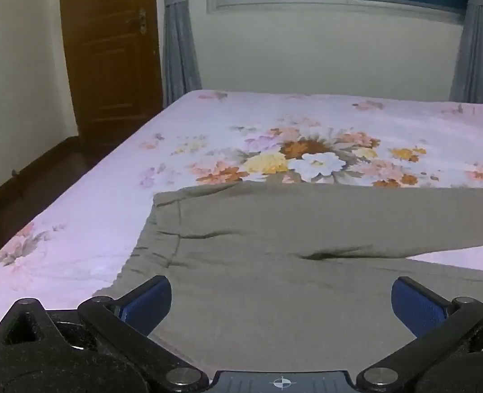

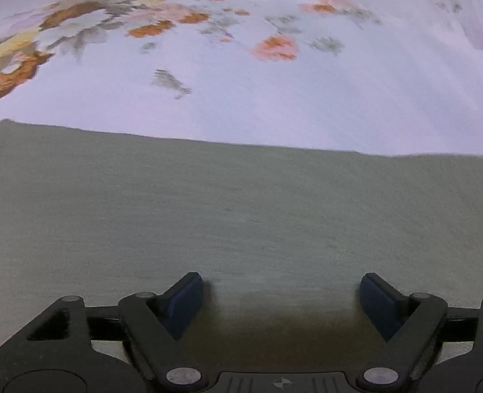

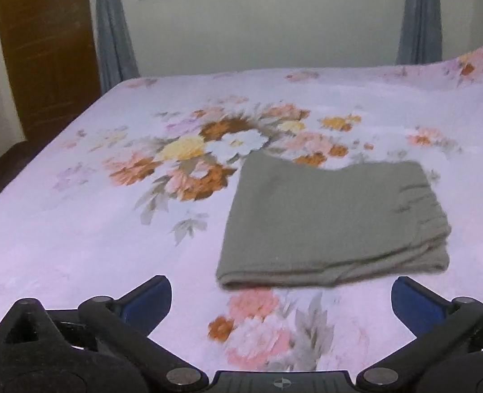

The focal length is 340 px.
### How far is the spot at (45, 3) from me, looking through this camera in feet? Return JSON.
{"value_ft": 5.6}

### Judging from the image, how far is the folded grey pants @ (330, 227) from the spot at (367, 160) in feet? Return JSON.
{"value_ft": 0.8}

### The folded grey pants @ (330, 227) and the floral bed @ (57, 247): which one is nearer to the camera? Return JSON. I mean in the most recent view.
{"value": "folded grey pants"}

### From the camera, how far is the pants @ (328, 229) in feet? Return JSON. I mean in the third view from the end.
{"value_ft": 1.8}

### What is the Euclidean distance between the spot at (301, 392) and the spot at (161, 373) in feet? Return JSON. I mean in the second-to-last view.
{"value_ft": 0.1}

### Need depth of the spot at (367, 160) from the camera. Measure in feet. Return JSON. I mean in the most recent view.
{"value_ft": 2.0}

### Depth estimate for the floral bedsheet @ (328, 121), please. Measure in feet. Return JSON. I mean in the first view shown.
{"value_ft": 3.5}

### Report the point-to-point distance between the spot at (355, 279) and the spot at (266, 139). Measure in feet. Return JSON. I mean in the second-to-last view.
{"value_ft": 0.4}

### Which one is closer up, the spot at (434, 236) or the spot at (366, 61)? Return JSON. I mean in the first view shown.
{"value": "spot at (434, 236)"}

